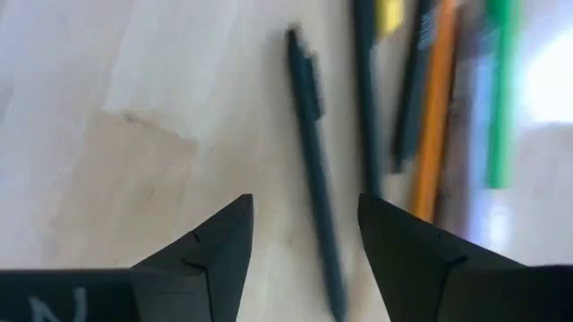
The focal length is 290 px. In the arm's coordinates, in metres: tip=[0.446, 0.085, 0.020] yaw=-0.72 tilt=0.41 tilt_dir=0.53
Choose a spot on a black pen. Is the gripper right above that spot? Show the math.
Black pen: pixel (315, 179)
Spot straight below the gripper: (301, 202)
Error right in the picture: about 0.006 m
Error up in the picture: about 0.010 m
Picture right, in the arm's axes = (cos(yaw), sin(yaw)) = (cos(-0.72), sin(-0.72)) = (0.752, -0.659)
Picture up, in the arm's axes = (-sin(yaw), cos(yaw)) = (0.659, 0.752)
Move = error right * picture right + error up * picture up = 0.006 * (0.752, -0.659) + 0.010 * (0.659, 0.752) = (0.011, 0.004) m
Target = tip + move = (0.446, 0.085) + (0.011, 0.004) = (0.457, 0.089) m
Length of the move = sqrt(0.011^2 + 0.004^2) = 0.012 m
Lined up (within 0.02 m)? 0.012 < 0.02, so yes
